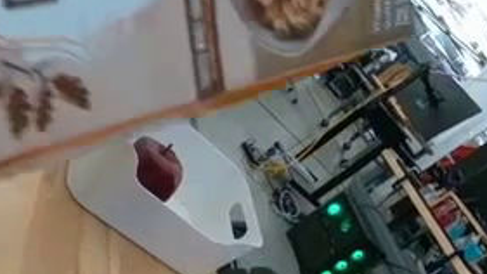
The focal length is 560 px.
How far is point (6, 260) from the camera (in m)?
0.395
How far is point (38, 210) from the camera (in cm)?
45.9
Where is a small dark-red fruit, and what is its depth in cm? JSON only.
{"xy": [156, 165], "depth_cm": 50.9}
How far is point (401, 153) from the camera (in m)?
3.648
